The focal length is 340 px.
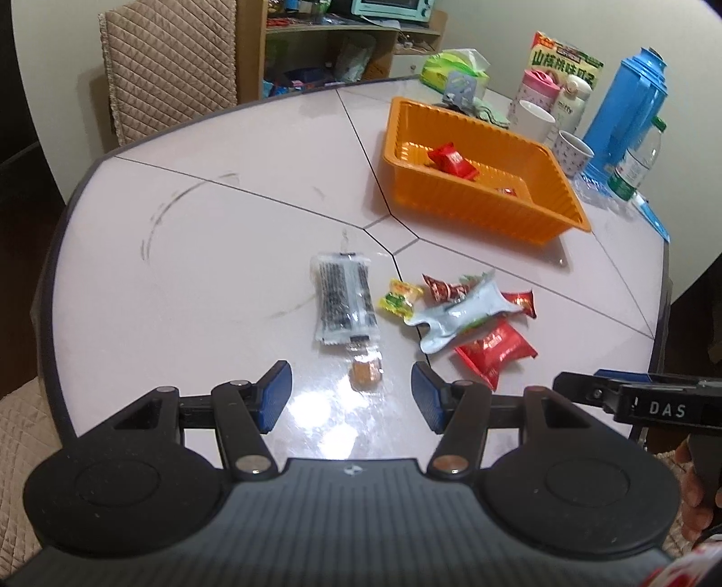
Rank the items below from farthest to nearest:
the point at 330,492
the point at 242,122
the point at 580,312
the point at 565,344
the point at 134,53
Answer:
1. the point at 134,53
2. the point at 242,122
3. the point at 580,312
4. the point at 565,344
5. the point at 330,492

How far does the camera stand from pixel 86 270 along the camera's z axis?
0.270m

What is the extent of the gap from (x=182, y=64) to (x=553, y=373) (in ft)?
3.842

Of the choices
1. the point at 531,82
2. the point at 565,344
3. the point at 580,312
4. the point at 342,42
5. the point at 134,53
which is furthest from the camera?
the point at 342,42

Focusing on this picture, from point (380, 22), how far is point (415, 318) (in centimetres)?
127.7

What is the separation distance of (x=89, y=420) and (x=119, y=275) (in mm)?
146

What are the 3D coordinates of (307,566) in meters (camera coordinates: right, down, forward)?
(-0.007, 0.041, 0.036)

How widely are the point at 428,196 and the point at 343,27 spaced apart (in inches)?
36.63

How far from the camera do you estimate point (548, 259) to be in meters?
0.389

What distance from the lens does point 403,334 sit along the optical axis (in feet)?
0.954

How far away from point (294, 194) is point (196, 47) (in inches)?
33.55

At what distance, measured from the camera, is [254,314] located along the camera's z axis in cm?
27.9

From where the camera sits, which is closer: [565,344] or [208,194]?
[565,344]

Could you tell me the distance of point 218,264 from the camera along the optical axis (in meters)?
0.303

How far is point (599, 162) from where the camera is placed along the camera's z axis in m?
0.555

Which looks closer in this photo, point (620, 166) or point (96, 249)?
point (96, 249)

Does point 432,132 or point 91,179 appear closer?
point 91,179

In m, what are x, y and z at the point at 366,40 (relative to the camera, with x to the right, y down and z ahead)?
(0.056, -1.006, 1.120)

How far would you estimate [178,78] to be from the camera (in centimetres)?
80.1

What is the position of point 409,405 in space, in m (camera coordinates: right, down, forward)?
(0.045, 0.095, 0.253)

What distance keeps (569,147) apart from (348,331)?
1.881 feet

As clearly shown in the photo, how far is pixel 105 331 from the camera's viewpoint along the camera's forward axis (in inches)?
9.44

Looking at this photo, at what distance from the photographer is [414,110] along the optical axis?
457 mm
